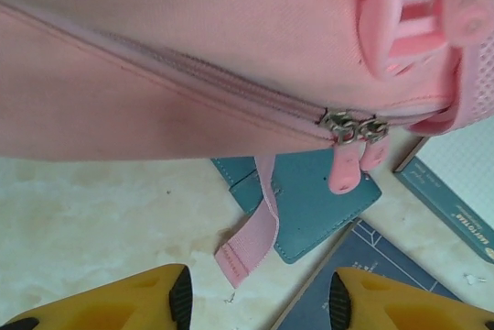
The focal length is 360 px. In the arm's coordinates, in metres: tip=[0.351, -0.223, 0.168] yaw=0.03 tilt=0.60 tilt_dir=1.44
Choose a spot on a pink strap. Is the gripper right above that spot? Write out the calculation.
Pink strap: pixel (251, 236)
Going straight down, the gripper lands at: (236, 233)
Offset right in the image ≈ 0.010 m
Offset up in the image ≈ -0.002 m
Image right, in the arm's axes = (cos(yaw), sin(yaw)) = (cos(0.03), sin(0.03)) = (1.000, 0.030)
Image up, in the arm's axes = (-sin(yaw), cos(yaw)) = (-0.030, 1.000)
Move = offset right × image right + offset up × image up = 0.010 × (1.000, 0.030) + (-0.002) × (-0.030, 1.000) = (0.010, -0.002) m
Target = tip + move = (0.351, -0.223) + (0.010, -0.002) = (0.361, -0.225) m
Distance to move = √(0.010² + (-0.002)²) = 0.010 m
Lined up (within 0.02 m)? 0.010 < 0.02, so yes
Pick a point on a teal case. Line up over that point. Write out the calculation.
Teal case: pixel (315, 204)
Going straight down, the gripper lands at: (236, 233)
Offset right in the image ≈ 0.050 m
Offset up in the image ≈ 0.020 m
Image right, in the arm's axes = (cos(yaw), sin(yaw)) = (cos(0.03), sin(0.03)) = (1.000, 0.030)
Image up, in the arm's axes = (-sin(yaw), cos(yaw)) = (-0.030, 1.000)
Move = offset right × image right + offset up × image up = 0.050 × (1.000, 0.030) + 0.020 × (-0.030, 1.000) = (0.049, 0.022) m
Target = tip + move = (0.351, -0.223) + (0.049, 0.022) = (0.400, -0.201) m
Distance to move = √(0.049² + 0.022²) = 0.054 m
Lined up before moving (within 0.02 m)? 0.054 ≥ 0.02, so no
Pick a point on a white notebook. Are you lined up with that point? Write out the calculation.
White notebook: pixel (493, 177)
Going straight down, the gripper lands at: (236, 233)
Offset right in the image ≈ 0.177 m
Offset up in the image ≈ 0.039 m
Image right, in the arm's axes = (cos(yaw), sin(yaw)) = (cos(0.03), sin(0.03)) = (1.000, 0.030)
Image up, in the arm's axes = (-sin(yaw), cos(yaw)) = (-0.030, 1.000)
Move = offset right × image right + offset up × image up = 0.177 × (1.000, 0.030) + 0.039 × (-0.030, 1.000) = (0.176, 0.044) m
Target = tip + move = (0.351, -0.223) + (0.176, 0.044) = (0.527, -0.179) m
Distance to move = √(0.176² + 0.044²) = 0.181 m
Lined up (within 0.02 m)? 0.181 ≥ 0.02, so no
